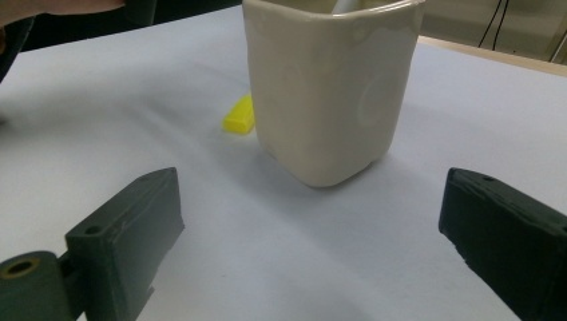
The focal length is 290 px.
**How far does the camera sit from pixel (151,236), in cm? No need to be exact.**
7 cm.

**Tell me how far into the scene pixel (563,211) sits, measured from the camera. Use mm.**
170 mm.

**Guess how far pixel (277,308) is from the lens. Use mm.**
135 mm.

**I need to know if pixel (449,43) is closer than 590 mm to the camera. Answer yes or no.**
Yes.

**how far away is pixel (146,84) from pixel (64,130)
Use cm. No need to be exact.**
10 cm.

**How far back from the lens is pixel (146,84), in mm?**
334 mm.

